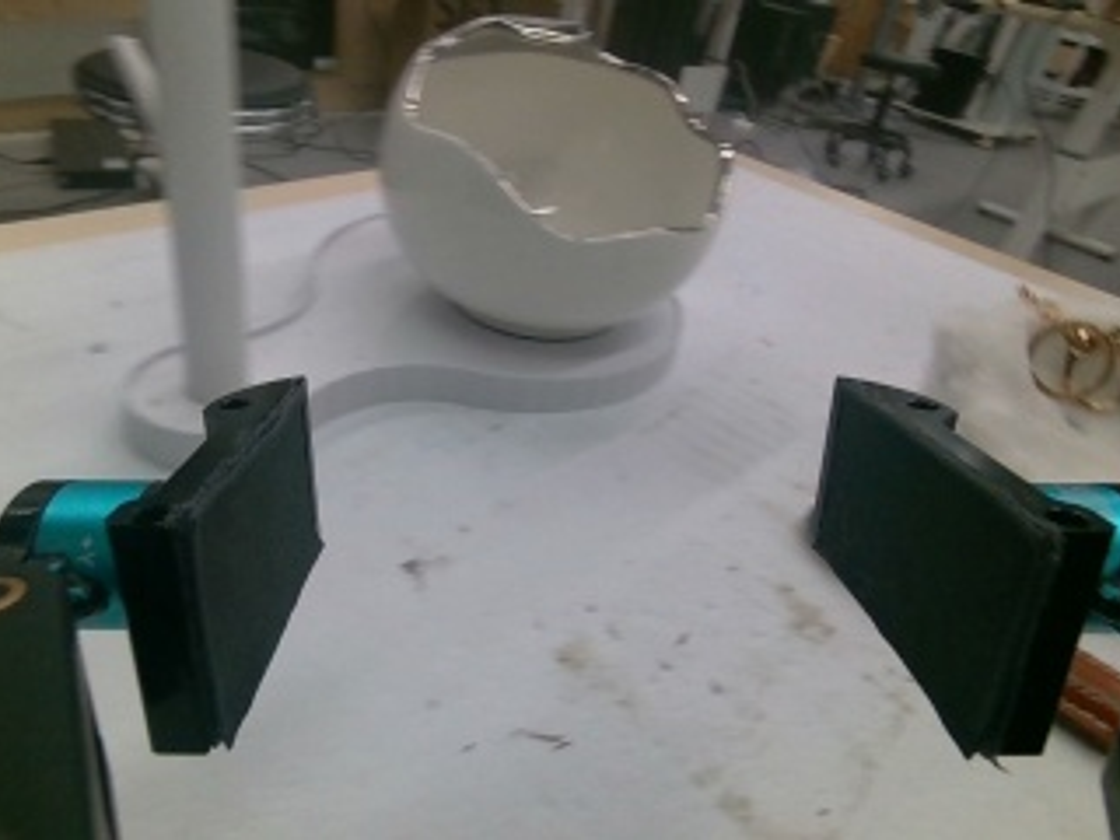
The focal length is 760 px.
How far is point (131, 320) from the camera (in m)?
0.299
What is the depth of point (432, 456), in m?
0.260
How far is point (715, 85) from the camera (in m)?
2.600
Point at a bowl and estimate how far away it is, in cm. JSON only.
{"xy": [554, 173], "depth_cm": 34.6}
